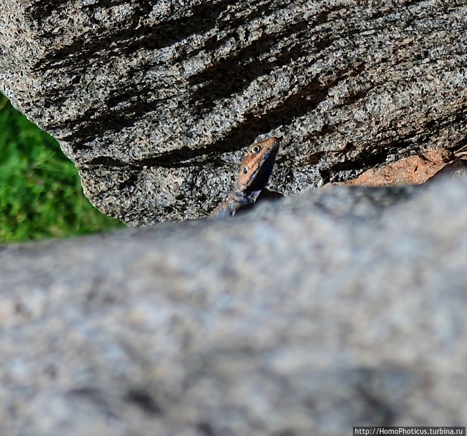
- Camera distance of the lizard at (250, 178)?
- Somewhere near 466 millimetres.
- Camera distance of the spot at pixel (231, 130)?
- Somewhere near 452 millimetres.
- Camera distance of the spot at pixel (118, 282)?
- Somewhere near 282 millimetres.
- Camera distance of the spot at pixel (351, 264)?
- Somewhere near 269 millimetres.
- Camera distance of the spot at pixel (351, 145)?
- Somewhere near 472 millimetres.
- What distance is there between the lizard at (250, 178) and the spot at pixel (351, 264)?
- About 201 millimetres.
